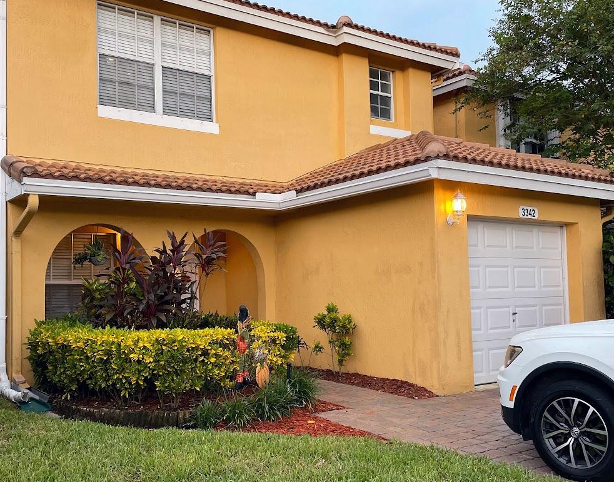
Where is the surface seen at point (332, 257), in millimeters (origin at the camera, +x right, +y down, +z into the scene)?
(412, 274, 10501)

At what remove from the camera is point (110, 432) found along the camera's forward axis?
6180mm

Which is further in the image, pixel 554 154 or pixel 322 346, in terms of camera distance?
pixel 554 154

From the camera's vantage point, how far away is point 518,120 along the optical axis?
14.9 metres

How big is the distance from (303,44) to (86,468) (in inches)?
368

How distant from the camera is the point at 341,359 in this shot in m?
10.0

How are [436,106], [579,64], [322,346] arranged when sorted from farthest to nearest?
[436,106] > [579,64] > [322,346]

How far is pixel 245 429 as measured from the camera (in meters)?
6.66

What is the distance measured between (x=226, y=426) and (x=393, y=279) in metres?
3.61

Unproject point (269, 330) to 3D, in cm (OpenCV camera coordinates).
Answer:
(-47, 113, 815)

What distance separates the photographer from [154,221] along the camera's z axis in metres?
10.2

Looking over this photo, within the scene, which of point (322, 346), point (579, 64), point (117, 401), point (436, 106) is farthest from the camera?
point (436, 106)

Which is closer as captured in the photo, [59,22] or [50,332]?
[50,332]

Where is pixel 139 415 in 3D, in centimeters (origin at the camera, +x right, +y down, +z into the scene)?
(-179, 186, 687)

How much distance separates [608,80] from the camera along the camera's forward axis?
491 inches

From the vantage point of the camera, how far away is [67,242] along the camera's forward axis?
460 inches

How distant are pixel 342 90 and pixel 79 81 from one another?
201 inches

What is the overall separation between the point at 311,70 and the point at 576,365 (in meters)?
8.70

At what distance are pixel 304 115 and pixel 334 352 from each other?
4678 millimetres

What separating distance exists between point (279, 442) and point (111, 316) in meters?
3.10

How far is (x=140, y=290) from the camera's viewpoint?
8132 mm

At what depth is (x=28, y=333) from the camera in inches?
353

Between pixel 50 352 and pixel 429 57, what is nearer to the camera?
pixel 50 352
